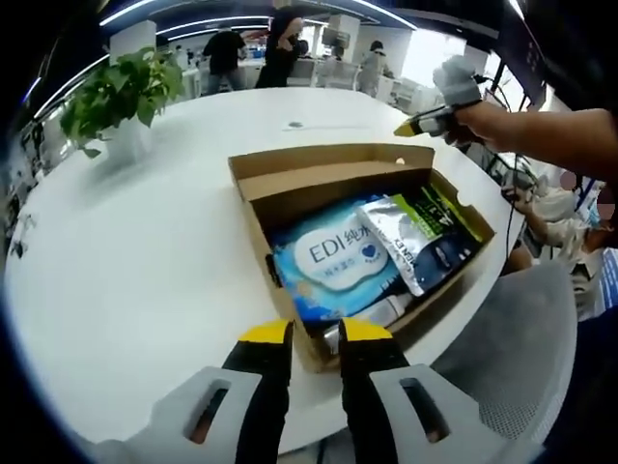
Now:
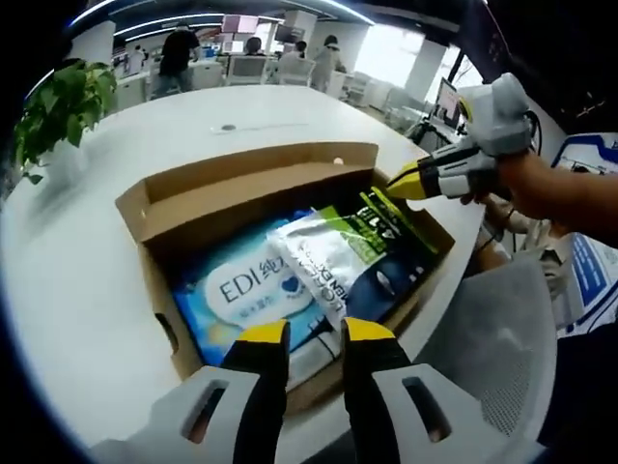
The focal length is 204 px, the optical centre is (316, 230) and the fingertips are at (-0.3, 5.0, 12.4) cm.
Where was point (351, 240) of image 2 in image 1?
[416, 221]
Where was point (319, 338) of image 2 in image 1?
[387, 300]
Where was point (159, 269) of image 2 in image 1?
[257, 228]
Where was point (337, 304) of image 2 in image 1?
[407, 267]
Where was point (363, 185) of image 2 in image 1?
[423, 181]
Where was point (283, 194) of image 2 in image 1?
[358, 182]
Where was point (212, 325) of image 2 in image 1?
[299, 281]
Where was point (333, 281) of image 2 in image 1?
[404, 249]
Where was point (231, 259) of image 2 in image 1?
[319, 227]
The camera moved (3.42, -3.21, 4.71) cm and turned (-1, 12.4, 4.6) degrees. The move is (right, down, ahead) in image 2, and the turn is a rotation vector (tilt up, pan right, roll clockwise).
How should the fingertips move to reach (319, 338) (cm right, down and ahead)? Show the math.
Same point in image 1: (387, 300)
Lens distortion: too large to triangulate
Estimated depth ≈ 16.6 cm
Right of the camera ≈ 0.2 cm
Down from the camera ≈ 9.8 cm
Offset = (right, down, depth) − fingertips = (0.2, 9.8, 16.6) − (-0.3, 5.0, 12.4) = (0.5, 4.8, 4.2) cm
Would the fingertips close on that exact spot? no
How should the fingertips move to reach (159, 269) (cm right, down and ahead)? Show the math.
Same point in image 1: (257, 228)
Lens distortion: too large to triangulate
Estimated depth ≈ 13.5 cm
Right of the camera ≈ -13.5 cm
Down from the camera ≈ 3.4 cm
Offset = (right, down, depth) − fingertips = (-13.5, 3.4, 13.5) − (-0.3, 5.0, 12.4) = (-13.2, -1.6, 1.1) cm
Would the fingertips close on that exact spot? no
